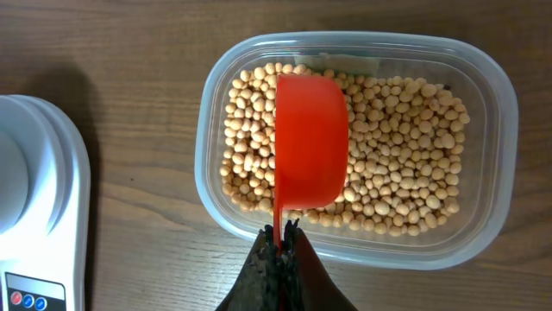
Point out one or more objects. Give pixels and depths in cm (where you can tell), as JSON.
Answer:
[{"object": "beans", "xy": [405, 147], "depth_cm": 16.8}, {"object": "red scoop", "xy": [310, 142], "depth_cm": 9.5}, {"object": "clear plastic tub", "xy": [496, 113]}]

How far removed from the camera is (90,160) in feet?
0.860

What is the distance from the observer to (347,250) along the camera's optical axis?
0.468 ft

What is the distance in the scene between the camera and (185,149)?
242 mm

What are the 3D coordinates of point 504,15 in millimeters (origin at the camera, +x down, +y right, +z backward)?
(-97, 163, -195)

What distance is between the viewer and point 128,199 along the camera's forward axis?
25.3 centimetres

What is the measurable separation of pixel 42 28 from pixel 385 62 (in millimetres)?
326

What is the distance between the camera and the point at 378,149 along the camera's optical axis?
0.176 meters

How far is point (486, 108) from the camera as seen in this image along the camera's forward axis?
139 millimetres

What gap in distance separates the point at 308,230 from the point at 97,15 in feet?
0.909

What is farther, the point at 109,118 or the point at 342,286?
the point at 109,118

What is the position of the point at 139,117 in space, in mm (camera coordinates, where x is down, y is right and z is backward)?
(-33, -121, -252)

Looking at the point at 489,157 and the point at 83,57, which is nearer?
the point at 489,157

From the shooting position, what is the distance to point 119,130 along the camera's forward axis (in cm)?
25.6

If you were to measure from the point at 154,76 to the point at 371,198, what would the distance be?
0.208m

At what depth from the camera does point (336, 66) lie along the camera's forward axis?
0.163 metres

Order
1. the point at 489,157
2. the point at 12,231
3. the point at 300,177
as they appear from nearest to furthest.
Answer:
the point at 300,177, the point at 489,157, the point at 12,231

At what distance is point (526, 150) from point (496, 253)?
0.243ft
